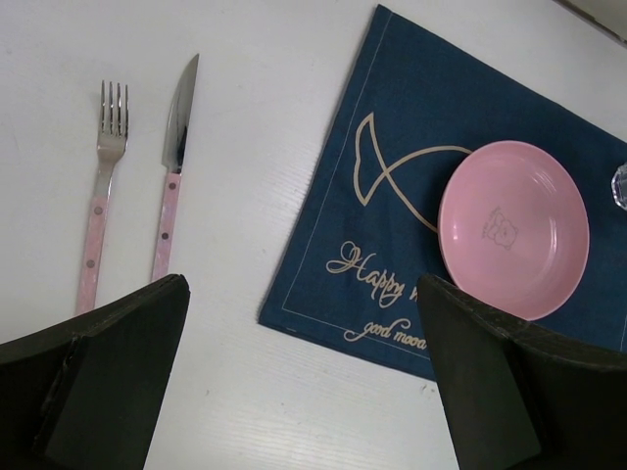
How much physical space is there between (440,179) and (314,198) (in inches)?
5.76

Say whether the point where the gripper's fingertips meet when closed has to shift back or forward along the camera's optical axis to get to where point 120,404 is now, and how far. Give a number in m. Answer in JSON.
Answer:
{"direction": "back", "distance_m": 0.049}

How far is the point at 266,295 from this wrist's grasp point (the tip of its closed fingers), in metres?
0.22

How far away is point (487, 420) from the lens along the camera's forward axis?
0.09 meters

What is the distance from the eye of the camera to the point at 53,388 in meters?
0.07

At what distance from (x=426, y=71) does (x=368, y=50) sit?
0.07 m

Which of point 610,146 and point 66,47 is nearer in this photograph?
point 66,47

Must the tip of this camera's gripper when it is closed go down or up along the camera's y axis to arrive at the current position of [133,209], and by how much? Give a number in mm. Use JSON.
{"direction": "up", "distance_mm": 44}

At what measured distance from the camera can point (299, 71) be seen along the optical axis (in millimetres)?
390

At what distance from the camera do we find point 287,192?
378mm

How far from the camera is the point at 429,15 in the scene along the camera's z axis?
0.44m

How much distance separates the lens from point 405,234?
0.41 meters

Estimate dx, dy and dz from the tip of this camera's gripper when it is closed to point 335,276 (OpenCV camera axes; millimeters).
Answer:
(25, 20, 234)

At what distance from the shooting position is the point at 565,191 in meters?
0.45

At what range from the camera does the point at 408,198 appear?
411 mm

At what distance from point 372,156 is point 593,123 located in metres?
0.32

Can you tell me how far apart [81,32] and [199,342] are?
11.72 inches

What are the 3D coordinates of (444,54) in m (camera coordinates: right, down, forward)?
(0.147, -0.214, 0.436)

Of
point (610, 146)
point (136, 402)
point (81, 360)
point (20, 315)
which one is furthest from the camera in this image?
point (610, 146)

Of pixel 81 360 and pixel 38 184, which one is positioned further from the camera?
pixel 38 184

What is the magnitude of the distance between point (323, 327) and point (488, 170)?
0.25 meters

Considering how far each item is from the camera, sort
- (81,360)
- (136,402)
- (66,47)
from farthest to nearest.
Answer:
(66,47) > (136,402) > (81,360)

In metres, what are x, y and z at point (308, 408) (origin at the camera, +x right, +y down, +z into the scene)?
(-0.008, 0.163, 0.369)

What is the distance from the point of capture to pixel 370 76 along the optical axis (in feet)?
1.34

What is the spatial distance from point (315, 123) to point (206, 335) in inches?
9.16

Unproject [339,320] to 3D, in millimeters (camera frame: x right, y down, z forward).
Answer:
(23, 80, 381)

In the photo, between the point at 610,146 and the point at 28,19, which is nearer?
the point at 28,19
